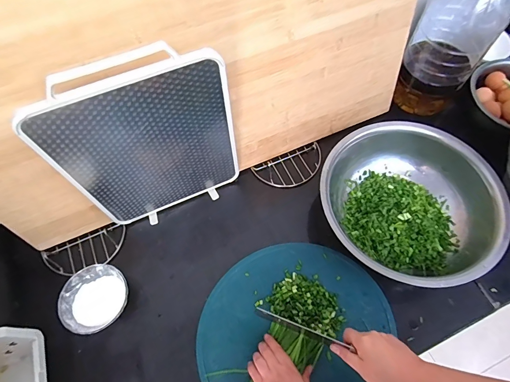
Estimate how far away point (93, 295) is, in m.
0.582
